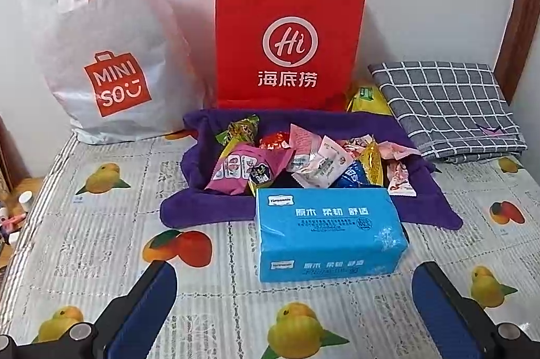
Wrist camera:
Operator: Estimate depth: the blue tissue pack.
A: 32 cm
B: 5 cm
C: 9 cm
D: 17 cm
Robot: A
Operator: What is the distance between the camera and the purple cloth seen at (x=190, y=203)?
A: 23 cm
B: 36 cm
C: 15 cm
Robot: B
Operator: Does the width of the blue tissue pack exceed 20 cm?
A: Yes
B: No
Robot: B
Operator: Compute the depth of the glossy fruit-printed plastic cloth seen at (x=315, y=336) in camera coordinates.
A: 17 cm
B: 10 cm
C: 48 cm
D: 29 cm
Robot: D
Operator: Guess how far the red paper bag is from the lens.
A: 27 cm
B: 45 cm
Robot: B
